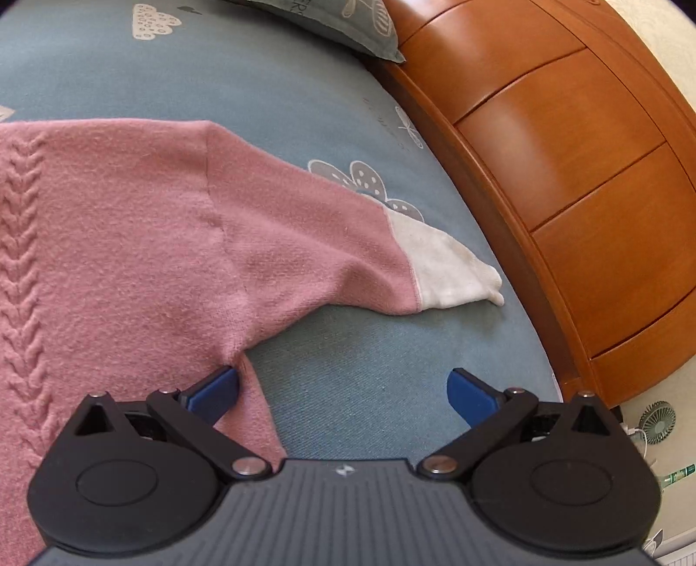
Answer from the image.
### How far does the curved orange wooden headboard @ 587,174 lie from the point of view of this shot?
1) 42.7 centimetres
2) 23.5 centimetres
1

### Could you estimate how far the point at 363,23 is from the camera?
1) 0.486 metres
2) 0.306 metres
1

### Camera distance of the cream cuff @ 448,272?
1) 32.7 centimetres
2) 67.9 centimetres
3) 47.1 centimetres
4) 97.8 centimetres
1

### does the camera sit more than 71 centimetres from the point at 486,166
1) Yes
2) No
2

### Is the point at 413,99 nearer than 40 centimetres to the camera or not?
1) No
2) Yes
1

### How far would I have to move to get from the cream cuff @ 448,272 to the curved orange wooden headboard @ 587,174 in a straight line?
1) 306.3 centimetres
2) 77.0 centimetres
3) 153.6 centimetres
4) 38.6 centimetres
4

